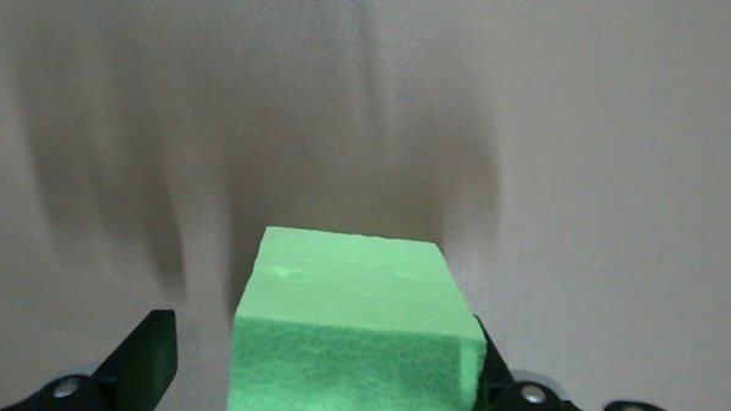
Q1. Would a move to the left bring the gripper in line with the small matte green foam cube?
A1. nope

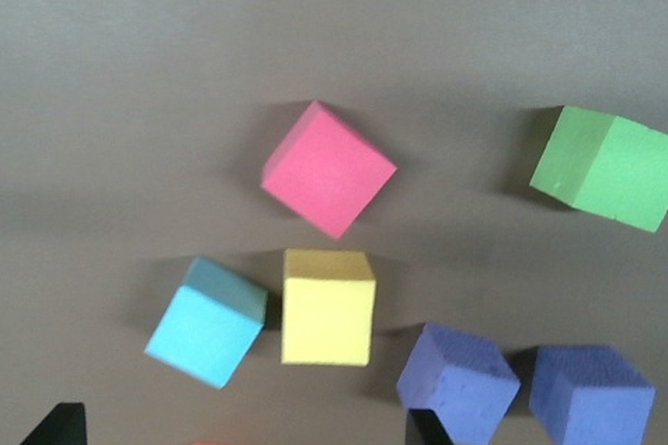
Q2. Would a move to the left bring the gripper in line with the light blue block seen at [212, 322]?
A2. yep

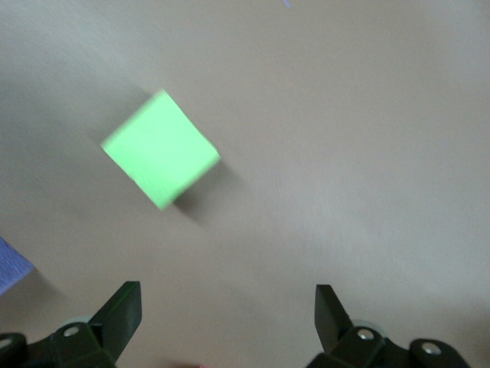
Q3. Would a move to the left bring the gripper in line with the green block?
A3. yep

